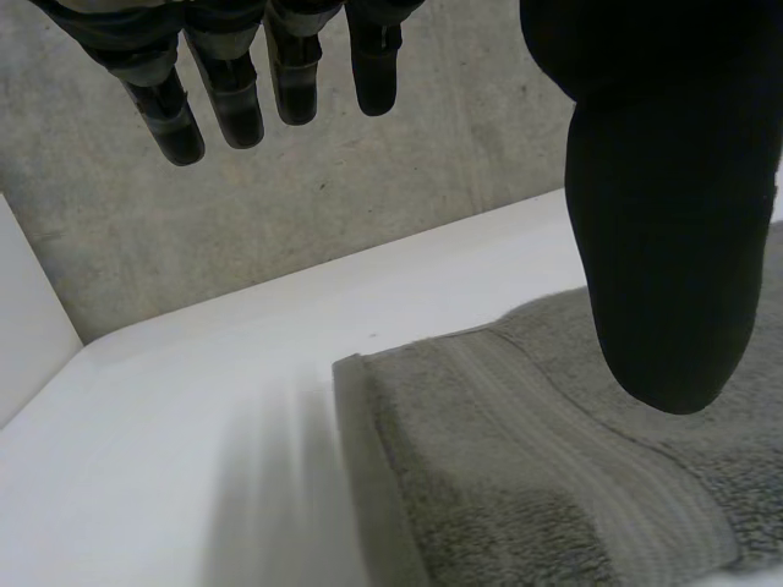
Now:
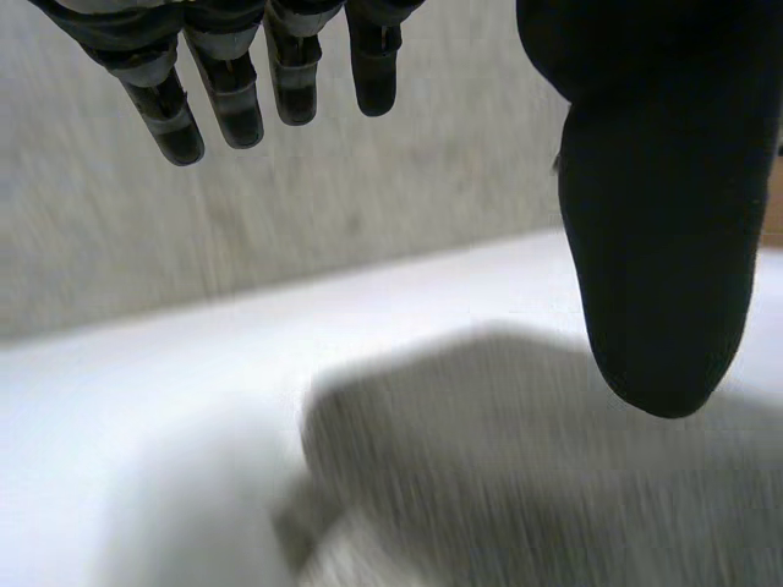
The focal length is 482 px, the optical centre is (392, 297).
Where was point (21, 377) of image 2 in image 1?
[364, 275]
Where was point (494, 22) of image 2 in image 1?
out of view
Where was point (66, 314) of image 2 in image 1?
[368, 232]
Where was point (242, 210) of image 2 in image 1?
[499, 126]
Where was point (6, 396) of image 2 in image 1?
[366, 286]
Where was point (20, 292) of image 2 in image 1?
[337, 216]
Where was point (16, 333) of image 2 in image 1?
[336, 249]
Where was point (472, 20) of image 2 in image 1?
out of view
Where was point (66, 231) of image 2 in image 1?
[365, 161]
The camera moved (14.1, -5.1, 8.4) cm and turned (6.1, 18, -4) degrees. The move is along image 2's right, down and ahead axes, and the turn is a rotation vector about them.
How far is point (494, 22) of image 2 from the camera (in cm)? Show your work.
Same point in image 1: out of view, so can't triangulate
Estimated depth ≈ 76.1 cm
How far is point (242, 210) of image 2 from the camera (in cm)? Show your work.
Same point in image 1: (499, 126)
Lens distortion: small
With the camera's turn undone = (499, 126) rotated by (-6.1, -18, 4) degrees = (354, 187)
Disparity in x = 354 - 242 = 112 px
Pixels from centre = 354 - 392 = -38 px
Depth = (focal length · move right - pixels from centre · move ahead) / disparity = (482 · 14.1 - (-38) · 8.4) / 112 = (6796.2 - (-319.2)) / 112 = 7115.4 / 112 = 63.5 cm
